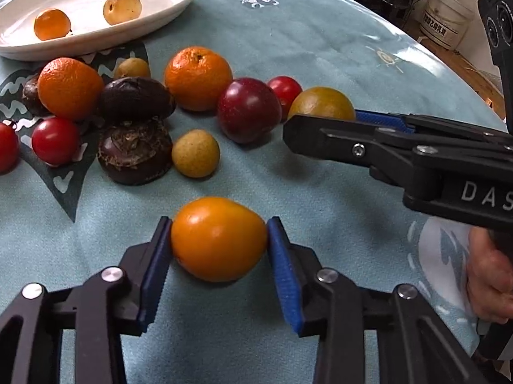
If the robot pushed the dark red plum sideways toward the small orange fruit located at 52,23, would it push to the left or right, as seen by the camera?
left
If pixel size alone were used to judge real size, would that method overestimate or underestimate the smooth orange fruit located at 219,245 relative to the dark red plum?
overestimate
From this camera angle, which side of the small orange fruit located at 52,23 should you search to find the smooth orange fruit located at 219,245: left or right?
right
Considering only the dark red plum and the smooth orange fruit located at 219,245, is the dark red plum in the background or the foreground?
the background
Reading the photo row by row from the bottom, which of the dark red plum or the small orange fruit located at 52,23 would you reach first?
the dark red plum
